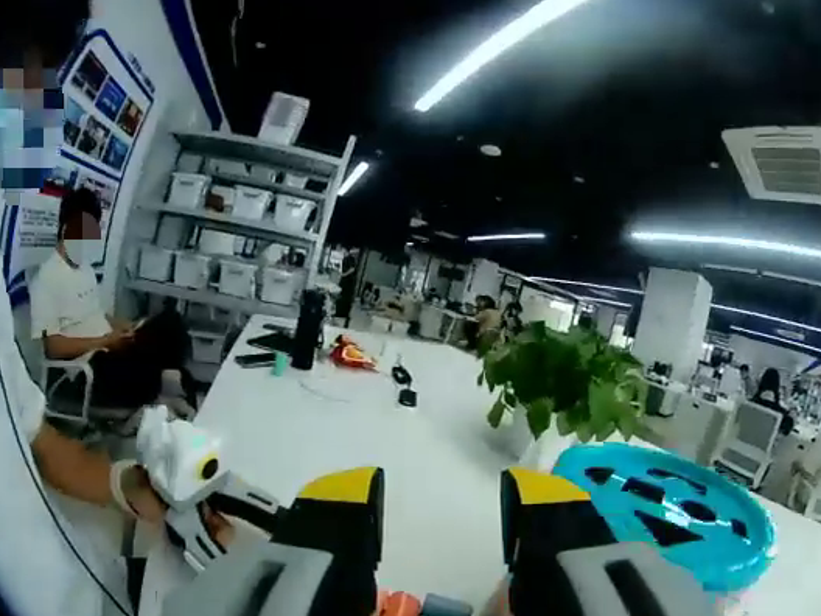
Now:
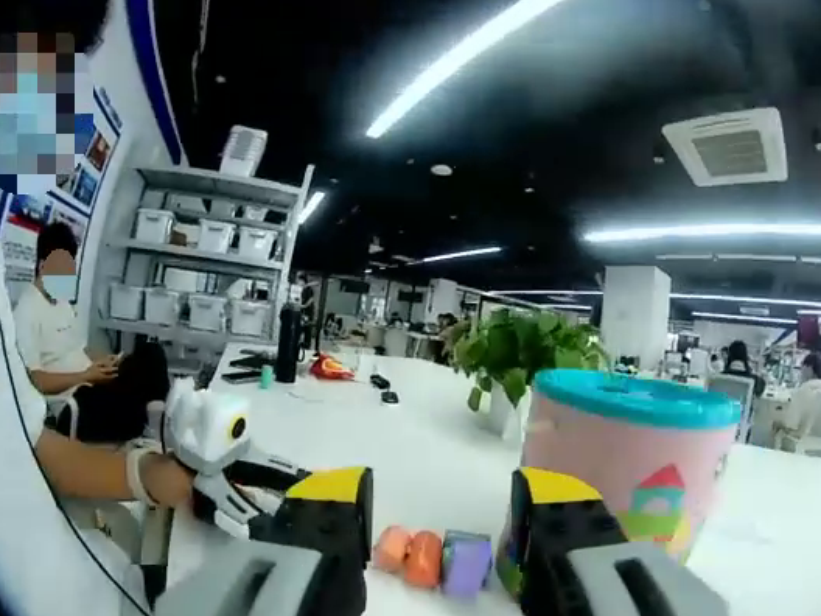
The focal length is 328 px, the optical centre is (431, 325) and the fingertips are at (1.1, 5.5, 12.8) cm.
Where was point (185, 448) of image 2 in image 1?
[157, 481]
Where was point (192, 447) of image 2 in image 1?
[162, 482]
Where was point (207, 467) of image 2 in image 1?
[178, 504]
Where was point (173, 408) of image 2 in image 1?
[143, 439]
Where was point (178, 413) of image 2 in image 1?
[147, 445]
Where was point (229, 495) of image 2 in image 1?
[198, 535]
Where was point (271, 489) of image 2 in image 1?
[252, 522]
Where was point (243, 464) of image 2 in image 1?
[222, 496]
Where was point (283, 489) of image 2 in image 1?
[265, 523]
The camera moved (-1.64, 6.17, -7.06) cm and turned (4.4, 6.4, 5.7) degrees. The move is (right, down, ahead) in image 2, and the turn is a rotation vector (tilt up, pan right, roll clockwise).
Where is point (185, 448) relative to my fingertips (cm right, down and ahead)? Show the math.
Match in image 1: (157, 481)
Lens distortion: too large to triangulate
Estimated depth ≈ 20.9 cm
Right of the camera ≈ -21.4 cm
Down from the camera ≈ 10.7 cm
From the fingertips = (right, down, depth) − fingertips = (-21.4, 10.7, 20.9) − (1.1, 5.5, 12.8) = (-22.5, 5.2, 8.1) cm
Between the fingers? no
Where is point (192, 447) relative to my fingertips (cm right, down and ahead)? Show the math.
Match in image 1: (162, 482)
Lens distortion: too large to triangulate
Estimated depth ≈ 21.0 cm
Right of the camera ≈ -20.6 cm
Down from the camera ≈ 10.5 cm
From the fingertips = (right, down, depth) − fingertips = (-20.6, 10.5, 21.0) − (1.1, 5.5, 12.8) = (-21.7, 5.0, 8.2) cm
Between the fingers? no
